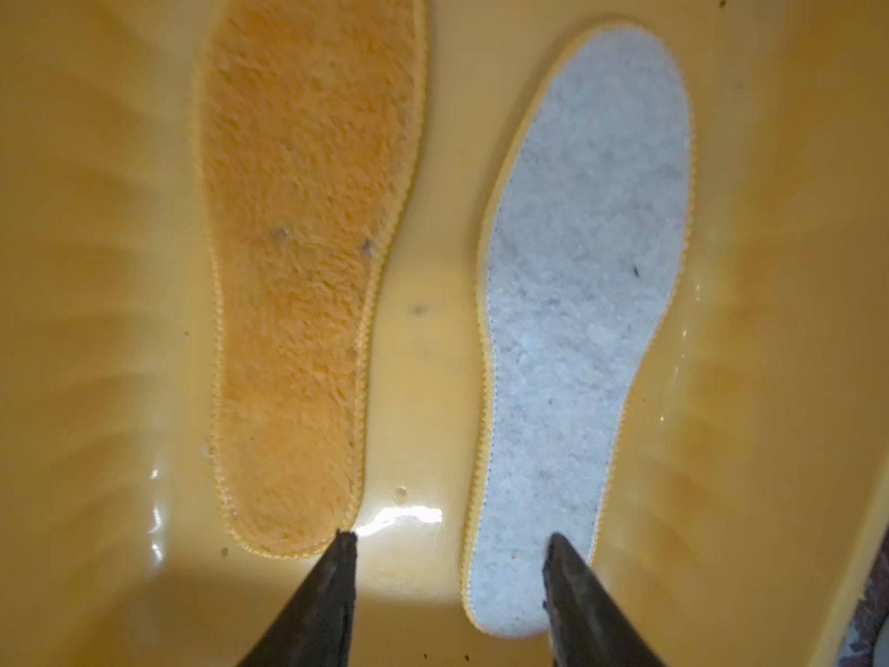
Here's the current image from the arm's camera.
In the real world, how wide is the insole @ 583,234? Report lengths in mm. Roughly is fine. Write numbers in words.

Sixty-nine millimetres

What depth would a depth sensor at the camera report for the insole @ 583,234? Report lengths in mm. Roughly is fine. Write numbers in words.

One hundred forty-four millimetres

